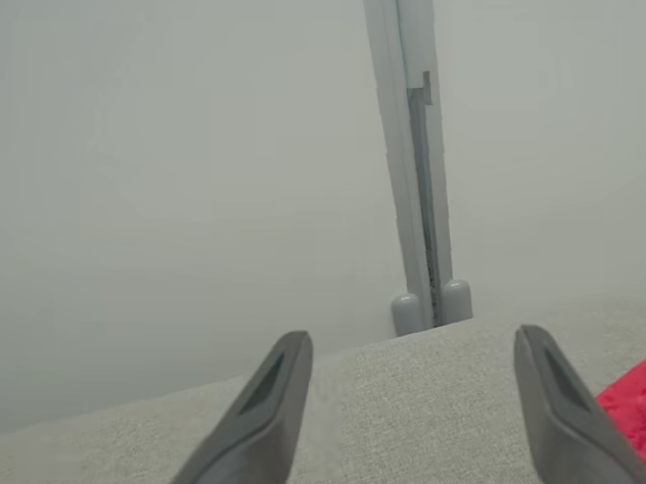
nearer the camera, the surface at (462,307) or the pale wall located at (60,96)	the pale wall located at (60,96)
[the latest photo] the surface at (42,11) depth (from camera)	51.2 centimetres
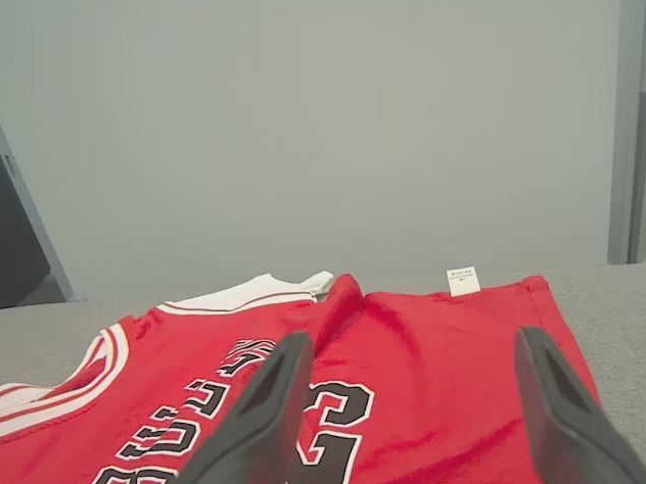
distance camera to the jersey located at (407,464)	24.4 centimetres
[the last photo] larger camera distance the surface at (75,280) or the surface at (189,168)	the surface at (75,280)
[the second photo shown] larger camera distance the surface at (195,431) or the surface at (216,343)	the surface at (216,343)
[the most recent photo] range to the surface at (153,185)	88.8 centimetres
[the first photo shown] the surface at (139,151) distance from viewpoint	56.5 centimetres
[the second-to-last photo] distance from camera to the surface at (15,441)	32.8 centimetres
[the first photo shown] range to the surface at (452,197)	60.3 centimetres
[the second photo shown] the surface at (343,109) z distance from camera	75.6 centimetres
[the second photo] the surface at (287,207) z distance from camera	83.6 centimetres
